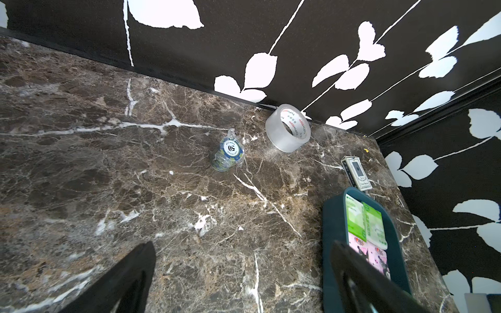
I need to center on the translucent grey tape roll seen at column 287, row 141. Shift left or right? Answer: Right.
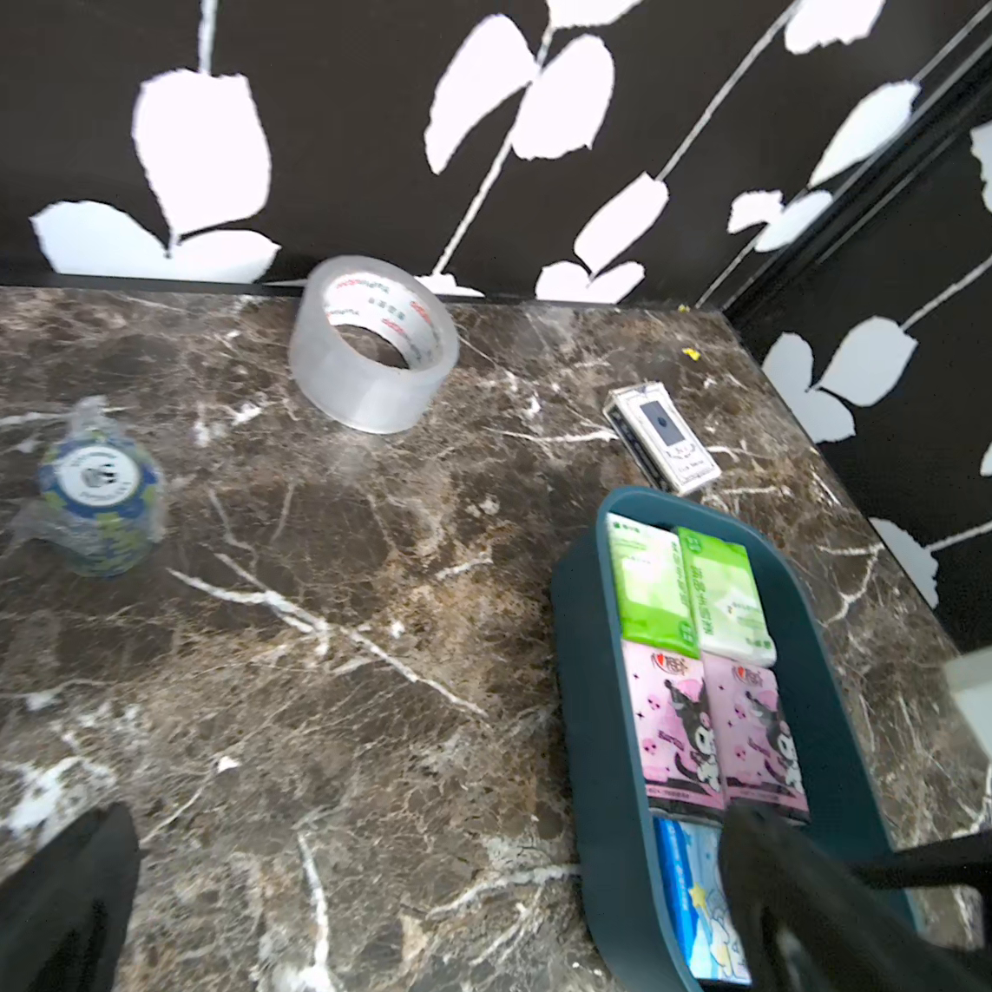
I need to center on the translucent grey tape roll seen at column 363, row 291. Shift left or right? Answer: Left.
